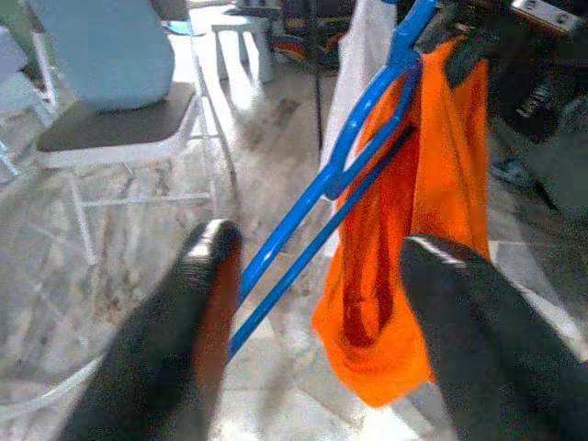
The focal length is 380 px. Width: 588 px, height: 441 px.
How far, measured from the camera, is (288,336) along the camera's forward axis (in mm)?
945

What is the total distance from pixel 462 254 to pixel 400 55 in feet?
0.411

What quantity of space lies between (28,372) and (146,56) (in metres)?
0.830

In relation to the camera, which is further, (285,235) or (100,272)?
(100,272)

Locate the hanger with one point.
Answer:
(340,174)

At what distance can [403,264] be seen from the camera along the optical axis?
0.100 m

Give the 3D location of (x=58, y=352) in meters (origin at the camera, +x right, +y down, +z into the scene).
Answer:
(-0.604, 0.334, 0.938)

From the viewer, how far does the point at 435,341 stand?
8.0 cm

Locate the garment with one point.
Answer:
(413, 230)

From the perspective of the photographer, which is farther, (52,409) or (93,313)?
(93,313)

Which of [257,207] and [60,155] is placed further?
[257,207]

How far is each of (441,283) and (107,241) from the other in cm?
127.1

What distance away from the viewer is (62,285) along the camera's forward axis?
1.077m

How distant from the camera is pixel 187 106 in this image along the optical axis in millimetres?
981

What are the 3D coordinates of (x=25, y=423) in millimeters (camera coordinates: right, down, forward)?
(-605, 451, 831)

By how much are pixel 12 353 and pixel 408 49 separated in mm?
1171

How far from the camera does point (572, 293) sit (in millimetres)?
966

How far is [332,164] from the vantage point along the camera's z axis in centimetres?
18.6

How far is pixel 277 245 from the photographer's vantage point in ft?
0.626
